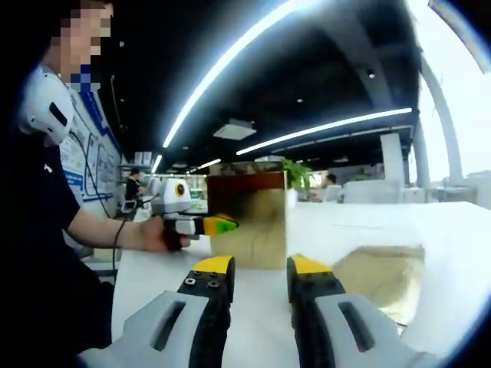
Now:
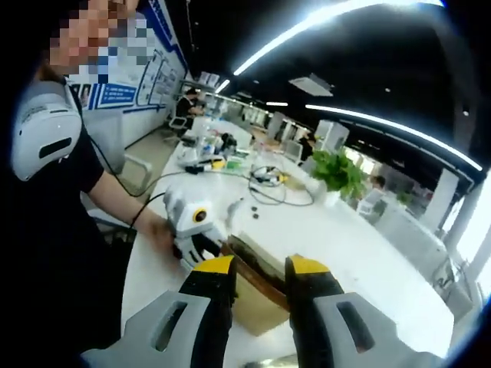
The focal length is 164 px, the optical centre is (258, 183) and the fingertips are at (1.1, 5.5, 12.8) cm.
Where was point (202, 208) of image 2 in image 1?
[180, 182]
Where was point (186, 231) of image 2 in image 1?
[173, 205]
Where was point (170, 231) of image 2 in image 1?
[158, 214]
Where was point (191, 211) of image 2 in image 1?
[173, 185]
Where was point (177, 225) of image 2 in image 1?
[164, 198]
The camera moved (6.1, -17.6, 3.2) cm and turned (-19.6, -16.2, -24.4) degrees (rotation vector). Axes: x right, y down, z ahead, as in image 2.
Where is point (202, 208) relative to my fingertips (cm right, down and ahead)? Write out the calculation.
Match in image 1: (180, 182)
Lens distortion: small
Corrected for the turn = (180, 182) rotated by (19.6, 16.2, 24.4) degrees = (245, 104)
Parallax in y = 104 - 208 = -104 px
Pixels from centre = 104 - 183 = -79 px
Depth = (focal length × move down - pixels from centre × move ahead) / parallax = (164 × (-17.6) - (-79) × 3.2) / (-104) = (-2886.4 - (-252.8)) / (-104) = -2633.6 / (-104) = 25.3 cm
Right of the camera ≈ -9.1 cm
Down from the camera ≈ 4.0 cm
Offset = (right, down, depth) - fingertips = (-9.1, 4.0, 25.3) - (1.1, 5.5, 12.8) = (-10.2, -1.5, 12.5) cm
Between the fingers? no
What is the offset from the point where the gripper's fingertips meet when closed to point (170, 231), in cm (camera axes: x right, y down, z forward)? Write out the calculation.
Match in image 1: (158, 214)
Lens distortion: too large to triangulate
Depth ≈ 25.1 cm
Right of the camera ≈ -15.6 cm
Down from the camera ≈ 8.4 cm
Offset = (right, down, depth) - fingertips = (-15.6, 8.4, 25.1) - (1.1, 5.5, 12.8) = (-16.7, 2.9, 12.3) cm
Between the fingers? no
